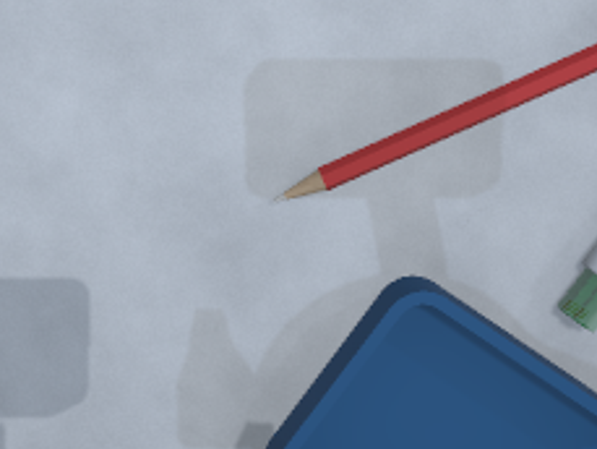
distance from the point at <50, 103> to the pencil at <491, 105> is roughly 0.13 metres
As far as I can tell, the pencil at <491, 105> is 0.30 metres from the camera.
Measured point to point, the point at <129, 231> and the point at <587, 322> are 0.14 metres apart.
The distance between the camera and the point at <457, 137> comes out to 0.31 metres.
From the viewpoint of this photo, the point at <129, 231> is 0.31 metres away.
